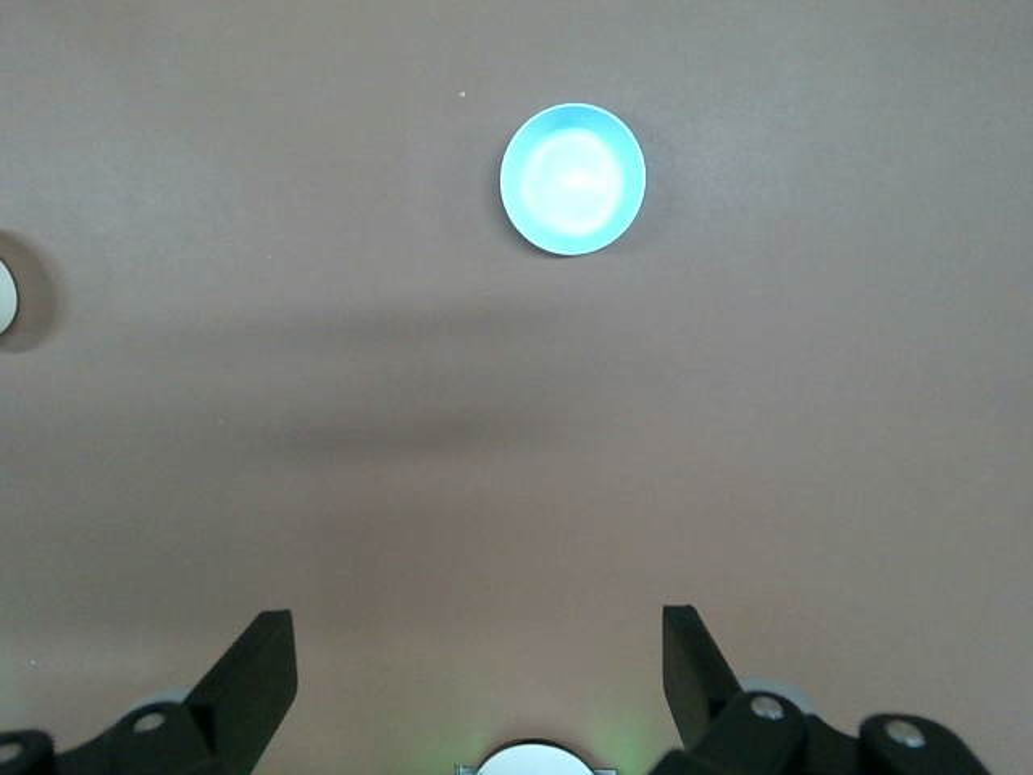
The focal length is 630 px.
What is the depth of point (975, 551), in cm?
61.4
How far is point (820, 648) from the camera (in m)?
0.646
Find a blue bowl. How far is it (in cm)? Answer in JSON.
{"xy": [572, 178], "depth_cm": 55.6}
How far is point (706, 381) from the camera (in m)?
0.597
